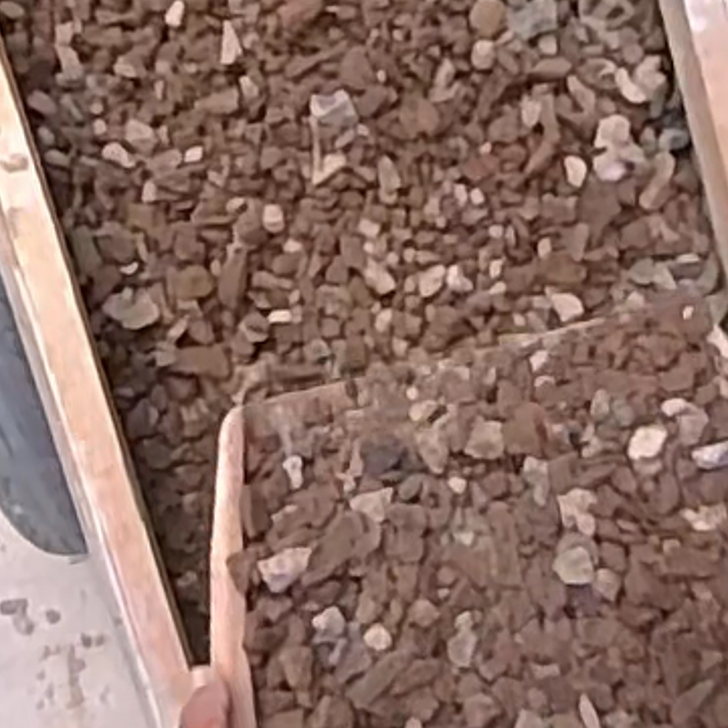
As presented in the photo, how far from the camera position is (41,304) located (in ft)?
2.46

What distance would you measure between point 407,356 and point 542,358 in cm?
16.9

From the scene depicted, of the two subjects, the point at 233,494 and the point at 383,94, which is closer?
the point at 233,494

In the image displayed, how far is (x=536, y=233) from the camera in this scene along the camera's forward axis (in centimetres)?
87.1

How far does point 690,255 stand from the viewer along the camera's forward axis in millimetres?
901

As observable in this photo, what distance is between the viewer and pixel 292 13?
796 millimetres

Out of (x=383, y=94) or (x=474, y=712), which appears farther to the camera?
(x=383, y=94)

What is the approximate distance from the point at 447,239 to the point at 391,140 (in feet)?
0.27

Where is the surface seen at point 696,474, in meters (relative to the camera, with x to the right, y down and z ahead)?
(0.172, 0.058, 0.605)

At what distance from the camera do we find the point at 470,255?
2.836ft

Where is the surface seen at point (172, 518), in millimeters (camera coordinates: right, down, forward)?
(-140, 114, 860)

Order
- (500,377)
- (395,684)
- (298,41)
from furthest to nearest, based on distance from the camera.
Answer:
(298,41), (500,377), (395,684)

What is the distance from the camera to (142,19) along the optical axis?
807mm

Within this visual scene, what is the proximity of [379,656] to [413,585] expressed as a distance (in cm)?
4.2

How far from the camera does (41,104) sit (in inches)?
33.28

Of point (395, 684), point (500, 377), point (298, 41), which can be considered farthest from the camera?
point (298, 41)

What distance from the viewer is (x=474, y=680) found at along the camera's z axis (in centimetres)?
60.2

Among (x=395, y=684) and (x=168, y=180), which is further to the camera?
(x=168, y=180)

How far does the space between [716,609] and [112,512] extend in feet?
1.24

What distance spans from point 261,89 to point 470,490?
32.3 cm

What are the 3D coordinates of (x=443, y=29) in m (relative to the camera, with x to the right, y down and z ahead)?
(0.055, -0.227, 0.818)

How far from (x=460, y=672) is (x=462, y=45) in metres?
0.44

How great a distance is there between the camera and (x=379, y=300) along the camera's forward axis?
85.7 centimetres
